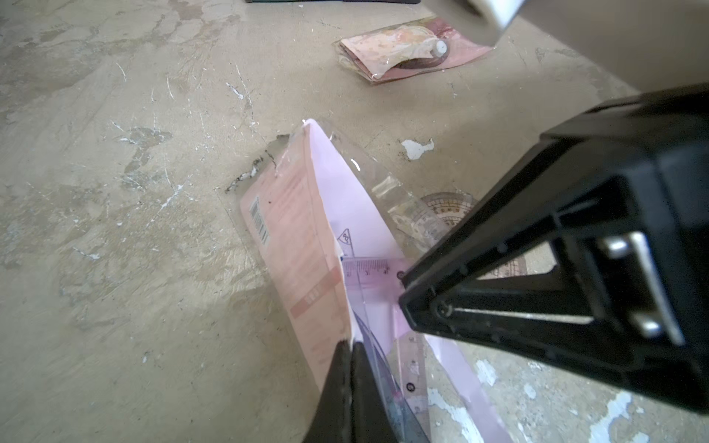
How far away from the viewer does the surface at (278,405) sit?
I'd say 5.4 in.
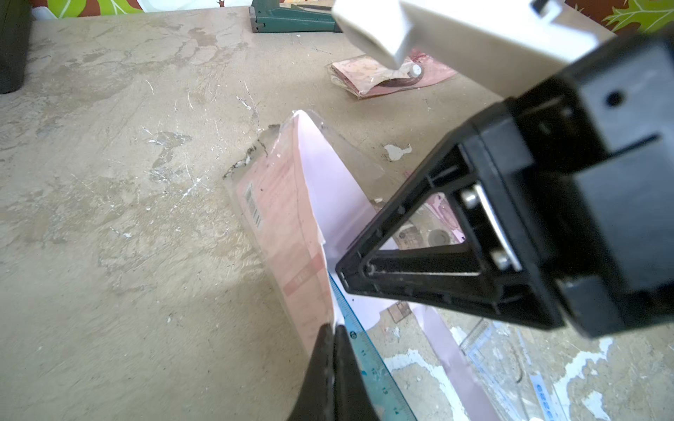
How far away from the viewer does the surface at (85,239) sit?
I'd say 6.9 in.
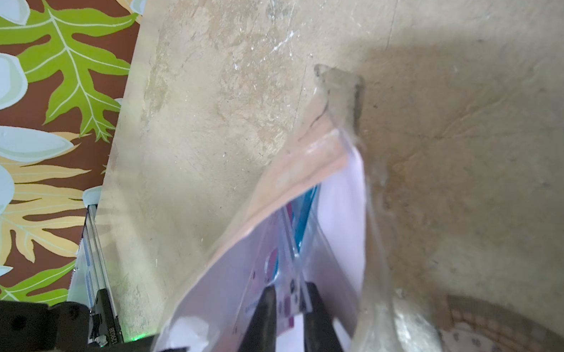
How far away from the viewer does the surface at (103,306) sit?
I'd say 15.2 in.
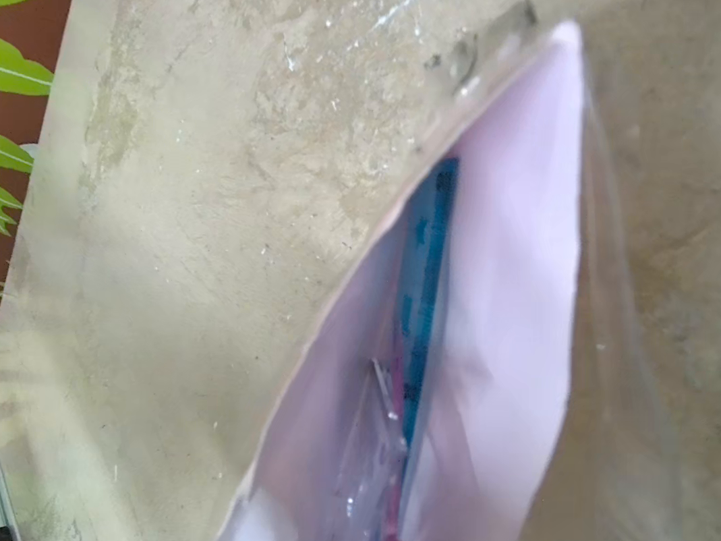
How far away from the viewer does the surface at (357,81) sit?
I'd say 6.8 in.
